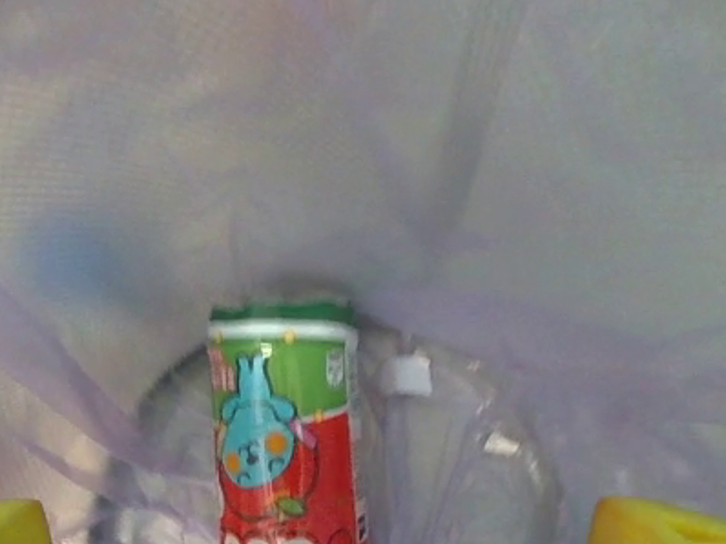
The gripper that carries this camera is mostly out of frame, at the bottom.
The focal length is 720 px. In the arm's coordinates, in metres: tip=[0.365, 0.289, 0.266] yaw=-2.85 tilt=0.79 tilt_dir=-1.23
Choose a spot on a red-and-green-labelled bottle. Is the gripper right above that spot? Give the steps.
Red-and-green-labelled bottle: pixel (283, 464)
Going straight down, the gripper lands at: (339, 520)
Gap right in the picture: about -0.020 m
Gap up in the picture: about 0.020 m
Picture right, in the arm's axes = (cos(yaw), sin(yaw)) = (cos(-2.85), sin(-2.85)) = (-0.958, -0.287)
Picture up, in the arm's axes = (-sin(yaw), cos(yaw)) = (0.287, -0.958)
Move = gap right * picture right + gap up * picture up = -0.020 * (-0.958, -0.287) + 0.020 * (0.287, -0.958) = (0.025, -0.013) m
Target = tip + move = (0.365, 0.289) + (0.025, -0.013) = (0.390, 0.276) m
Length of the move = sqrt(0.025^2 + (-0.013)^2) = 0.028 m
Lined up (within 0.02 m)? 0.028 >= 0.02, so no
